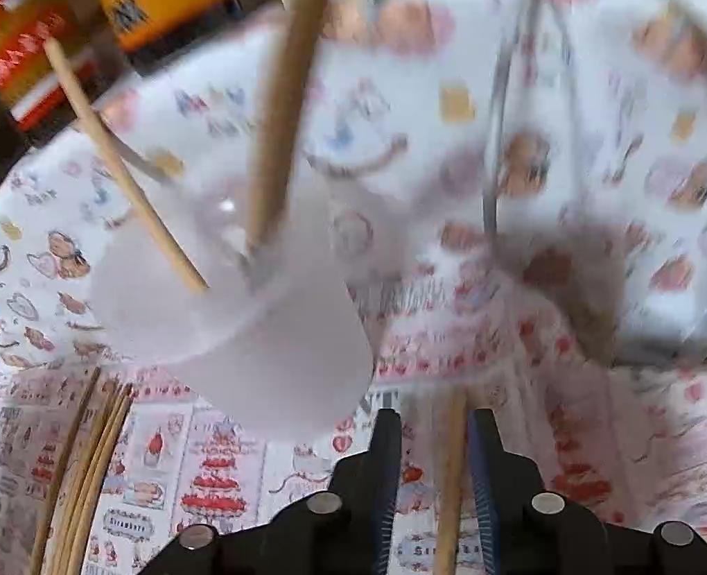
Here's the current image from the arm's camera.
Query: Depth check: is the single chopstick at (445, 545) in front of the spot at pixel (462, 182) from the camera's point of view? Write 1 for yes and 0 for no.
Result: 1
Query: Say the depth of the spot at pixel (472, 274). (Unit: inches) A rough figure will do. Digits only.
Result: 9
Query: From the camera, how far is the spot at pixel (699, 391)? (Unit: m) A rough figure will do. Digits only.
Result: 0.13
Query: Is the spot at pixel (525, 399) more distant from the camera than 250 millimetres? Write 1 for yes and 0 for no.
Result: 0
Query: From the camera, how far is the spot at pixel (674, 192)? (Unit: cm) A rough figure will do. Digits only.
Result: 18
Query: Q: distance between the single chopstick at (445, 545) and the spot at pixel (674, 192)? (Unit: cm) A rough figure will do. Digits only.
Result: 21
